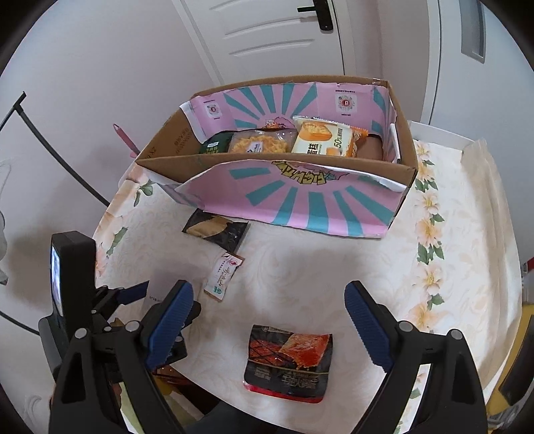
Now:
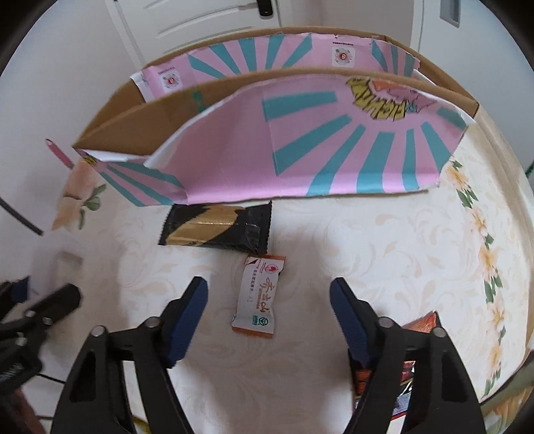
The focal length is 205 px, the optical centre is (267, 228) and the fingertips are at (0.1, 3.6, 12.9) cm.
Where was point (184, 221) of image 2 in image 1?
[198, 221]
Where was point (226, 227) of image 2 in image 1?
[219, 232]
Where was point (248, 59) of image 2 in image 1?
[268, 101]
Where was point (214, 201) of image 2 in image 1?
[218, 213]
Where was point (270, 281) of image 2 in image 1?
[229, 269]
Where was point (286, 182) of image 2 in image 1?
[260, 211]
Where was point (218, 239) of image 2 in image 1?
[213, 237]
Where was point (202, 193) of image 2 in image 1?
[212, 207]
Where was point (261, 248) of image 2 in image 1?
[233, 249]
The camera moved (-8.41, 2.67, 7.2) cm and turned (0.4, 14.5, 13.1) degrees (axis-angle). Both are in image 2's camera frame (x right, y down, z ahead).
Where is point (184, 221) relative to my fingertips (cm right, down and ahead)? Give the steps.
Same point in image 1: (198, 221)
Lens distortion: small
Without the rotation = (198, 221) rotated by (-0.4, -14.5, -13.1) degrees = (134, 246)
Shift in x = 134 - 184 = -50 px
Pixels from centre = 134 - 267 = -133 px
Depth = (focal length * move right - pixels from centre * move ahead) / shift = (205 * (-8.41) - (-133) * 7.2) / (-50) = (-1724.05 - (-957.6)) / (-50) = -766.45 / (-50) = 15.3 cm
Right of the camera: about -6.6 cm
Down from the camera: about -0.5 cm
From the fingertips = (right, down, depth) - fingertips = (-6.6, -0.5, 15.3) - (0.1, 3.6, 12.9) = (-6.7, -4.1, 2.4) cm
Between the fingers? no
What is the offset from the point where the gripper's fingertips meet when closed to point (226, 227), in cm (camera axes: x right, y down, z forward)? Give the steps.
Same point in image 1: (219, 232)
Lens distortion: small
Without the rotation = (219, 232) rotated by (-0.4, -14.5, -13.1) degrees = (163, 252)
Shift in x = 163 - 226 = -63 px
Pixels from centre = 163 - 267 = -104 px
Depth = (focal length * move right - pixels from centre * move ahead) / shift = (205 * (-8.41) - (-104) * 7.2) / (-63) = (-1724.05 - (-748.8)) / (-63) = -975.25 / (-63) = 15.5 cm
Right of the camera = (x - centre x) * depth / focal length = (226 - 267) * 15.5 / 205 = -3.1 cm
Down from the camera = (y - centre y) * depth / focal length = (227 - 228) * 15.5 / 205 = -0.1 cm
From the fingertips = (right, down, depth) - fingertips = (-3.1, -0.1, 15.5) - (0.1, 3.6, 12.9) = (-3.2, -3.7, 2.6) cm
Between the fingers? no
